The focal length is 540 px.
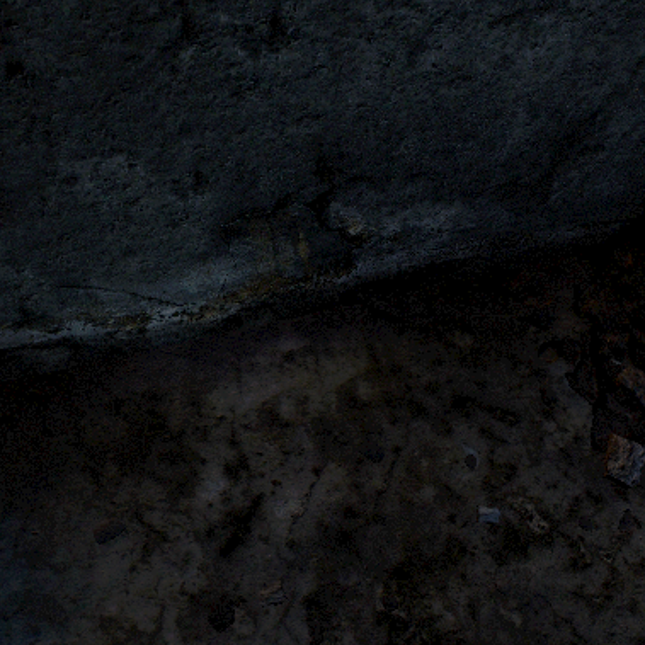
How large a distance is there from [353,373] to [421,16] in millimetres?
2296

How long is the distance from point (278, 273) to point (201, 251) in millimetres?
572

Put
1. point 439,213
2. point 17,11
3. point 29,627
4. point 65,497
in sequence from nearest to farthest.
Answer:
point 17,11 → point 29,627 → point 65,497 → point 439,213

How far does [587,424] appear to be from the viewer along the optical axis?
12.7ft

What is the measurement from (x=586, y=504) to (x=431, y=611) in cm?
134

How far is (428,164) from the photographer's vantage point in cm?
336

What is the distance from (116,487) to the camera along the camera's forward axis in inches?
138

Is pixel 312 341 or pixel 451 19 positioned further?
pixel 312 341

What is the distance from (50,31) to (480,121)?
214cm

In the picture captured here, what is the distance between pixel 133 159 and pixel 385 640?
2915 millimetres

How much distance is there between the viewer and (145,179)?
114 inches

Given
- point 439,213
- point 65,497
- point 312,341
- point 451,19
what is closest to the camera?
point 451,19

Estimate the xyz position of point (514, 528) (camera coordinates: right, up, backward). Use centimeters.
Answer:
(130, -139, -341)

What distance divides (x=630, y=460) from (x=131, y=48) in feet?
12.5

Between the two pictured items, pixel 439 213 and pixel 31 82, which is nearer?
pixel 31 82

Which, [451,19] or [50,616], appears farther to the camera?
[50,616]

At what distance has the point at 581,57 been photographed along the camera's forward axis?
9.92 ft

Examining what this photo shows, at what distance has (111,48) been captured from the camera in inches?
92.9

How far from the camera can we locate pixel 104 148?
2.70 metres

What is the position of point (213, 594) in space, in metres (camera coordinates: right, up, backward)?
(-0.62, -1.60, -3.15)

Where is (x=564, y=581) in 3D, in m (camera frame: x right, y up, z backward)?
(1.57, -1.68, -3.22)

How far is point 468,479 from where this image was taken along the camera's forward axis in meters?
3.59

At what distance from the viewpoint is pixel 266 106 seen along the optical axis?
9.01 ft
